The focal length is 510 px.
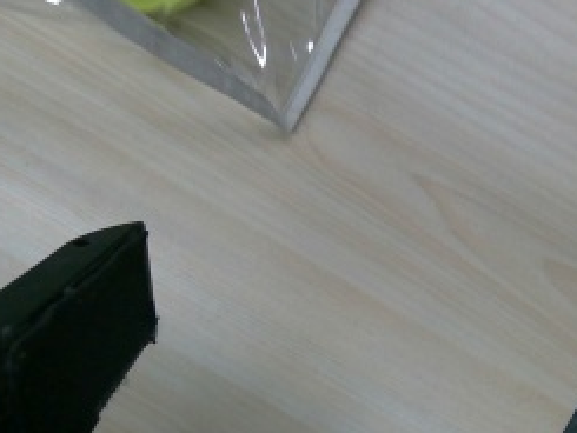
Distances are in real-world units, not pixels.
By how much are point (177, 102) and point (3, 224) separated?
0.119 m

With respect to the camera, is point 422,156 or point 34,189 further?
point 34,189

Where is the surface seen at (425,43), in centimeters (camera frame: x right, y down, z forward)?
(7.6, -9.6, 27.4)

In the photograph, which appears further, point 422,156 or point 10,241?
point 10,241

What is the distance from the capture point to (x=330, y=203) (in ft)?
0.930

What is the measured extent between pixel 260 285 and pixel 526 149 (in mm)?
166

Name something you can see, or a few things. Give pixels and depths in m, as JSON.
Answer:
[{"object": "pouch", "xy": [297, 67], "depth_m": 0.279}]

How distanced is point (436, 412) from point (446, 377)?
0.020m

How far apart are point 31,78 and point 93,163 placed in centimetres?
5.8

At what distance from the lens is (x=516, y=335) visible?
0.272m

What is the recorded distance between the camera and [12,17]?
0.303 meters

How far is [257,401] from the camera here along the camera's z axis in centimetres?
29.1

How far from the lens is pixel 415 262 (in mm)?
278

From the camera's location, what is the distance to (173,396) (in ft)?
0.977

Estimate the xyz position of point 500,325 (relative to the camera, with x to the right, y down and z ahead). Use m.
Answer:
(0.118, 0.061, 0.273)

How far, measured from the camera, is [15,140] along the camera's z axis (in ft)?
1.001

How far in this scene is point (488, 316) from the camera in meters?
0.274
